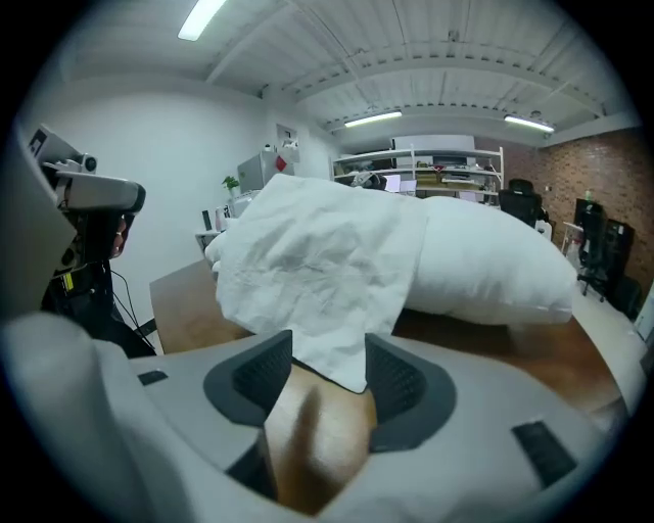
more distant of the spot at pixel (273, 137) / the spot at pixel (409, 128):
the spot at pixel (409, 128)
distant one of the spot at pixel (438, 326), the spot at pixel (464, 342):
the spot at pixel (438, 326)
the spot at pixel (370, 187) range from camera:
2.01 m
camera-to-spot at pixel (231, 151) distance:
1.52 m
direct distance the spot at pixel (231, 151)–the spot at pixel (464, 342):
2.48 m
